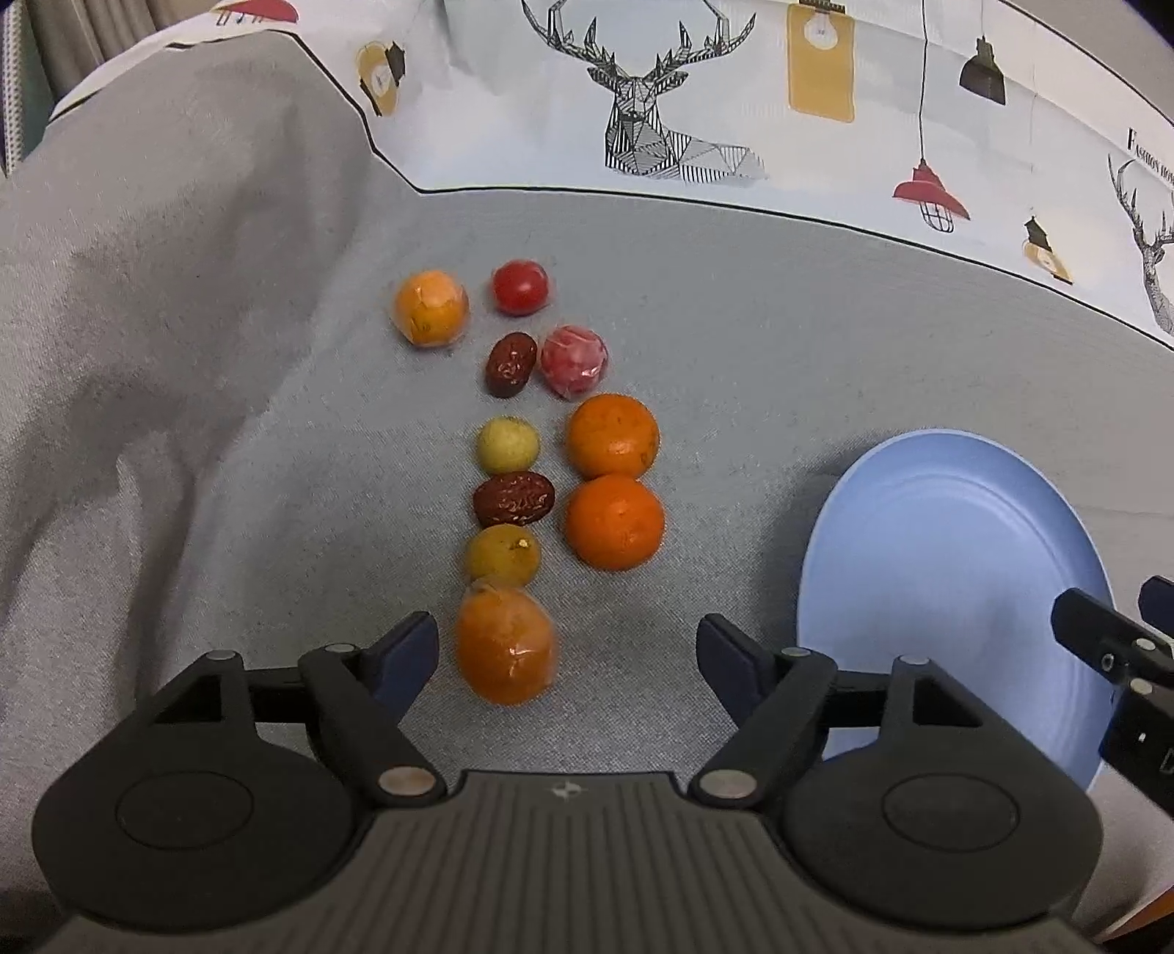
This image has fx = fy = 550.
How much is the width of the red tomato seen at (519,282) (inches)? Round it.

1 in.

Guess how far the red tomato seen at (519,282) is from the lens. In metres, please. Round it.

0.26 m.

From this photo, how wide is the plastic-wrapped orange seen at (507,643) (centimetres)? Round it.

3 cm.

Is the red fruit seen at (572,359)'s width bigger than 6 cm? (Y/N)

N.

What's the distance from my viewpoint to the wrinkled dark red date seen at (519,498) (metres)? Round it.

0.21 m.

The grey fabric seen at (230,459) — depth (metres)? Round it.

0.23 m.

